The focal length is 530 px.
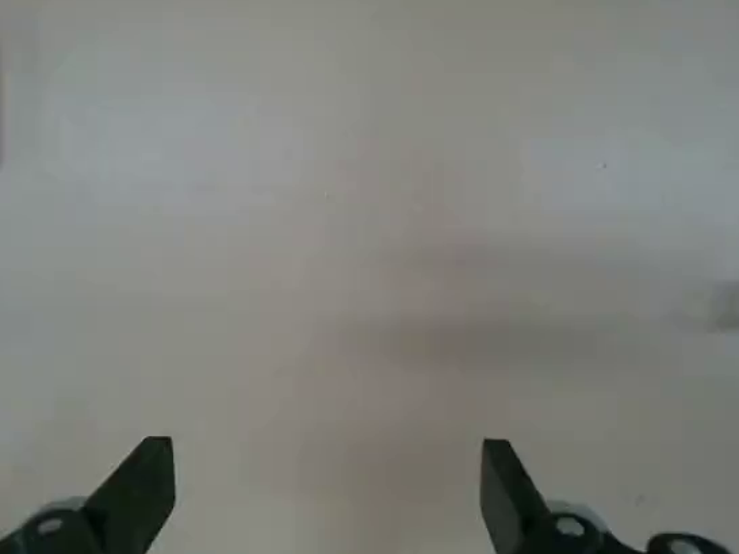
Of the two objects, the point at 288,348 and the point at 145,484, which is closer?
the point at 145,484

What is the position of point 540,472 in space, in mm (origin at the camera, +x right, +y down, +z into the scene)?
(203, 231, 625)

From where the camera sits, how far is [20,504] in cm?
58.9

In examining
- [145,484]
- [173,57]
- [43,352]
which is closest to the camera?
[145,484]

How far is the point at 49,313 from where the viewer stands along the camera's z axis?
22.14 inches

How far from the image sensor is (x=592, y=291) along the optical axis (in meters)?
0.60

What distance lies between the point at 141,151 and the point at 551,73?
0.44 metres

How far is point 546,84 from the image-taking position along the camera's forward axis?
56.1 cm

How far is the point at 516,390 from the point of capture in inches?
23.95

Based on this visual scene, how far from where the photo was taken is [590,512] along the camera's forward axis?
0.64m

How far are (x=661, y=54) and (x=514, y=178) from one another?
0.20m

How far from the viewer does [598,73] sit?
563 mm

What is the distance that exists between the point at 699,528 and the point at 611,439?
16.9 cm

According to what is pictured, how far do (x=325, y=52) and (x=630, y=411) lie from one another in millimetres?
533

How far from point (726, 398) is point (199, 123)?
0.68 metres

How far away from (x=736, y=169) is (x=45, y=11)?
2.477 feet

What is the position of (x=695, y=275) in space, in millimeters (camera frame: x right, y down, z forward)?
(372, -2, 603)

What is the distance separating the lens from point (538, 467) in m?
0.62

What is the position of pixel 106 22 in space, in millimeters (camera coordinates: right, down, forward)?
(-268, -259, 524)

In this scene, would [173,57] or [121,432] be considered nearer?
[173,57]

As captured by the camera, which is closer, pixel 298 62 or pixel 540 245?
pixel 298 62

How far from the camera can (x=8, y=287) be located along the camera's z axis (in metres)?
0.56

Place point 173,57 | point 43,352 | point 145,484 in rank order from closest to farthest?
point 145,484 → point 173,57 → point 43,352
